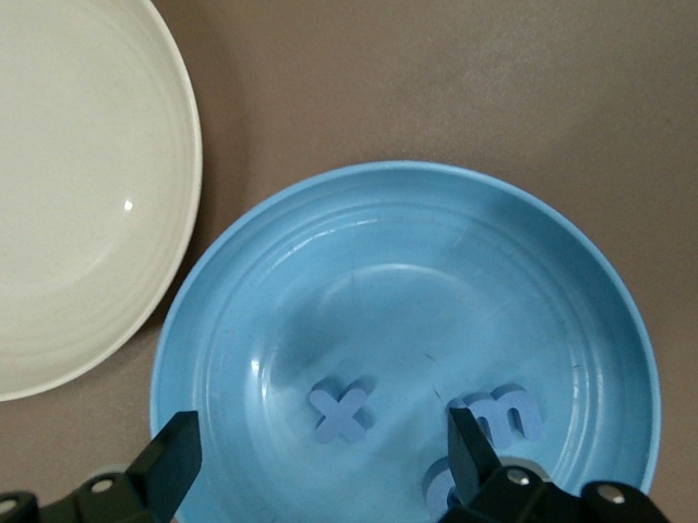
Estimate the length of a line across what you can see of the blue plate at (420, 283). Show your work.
Real span ≈ 18.6 cm
Opposite edges: (159, 346), (647, 337)
Apparent span = √((647 - 159)² + (346 - 337)²) = 488 px
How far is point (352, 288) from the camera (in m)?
0.183
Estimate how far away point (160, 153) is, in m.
0.183
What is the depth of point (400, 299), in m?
0.183
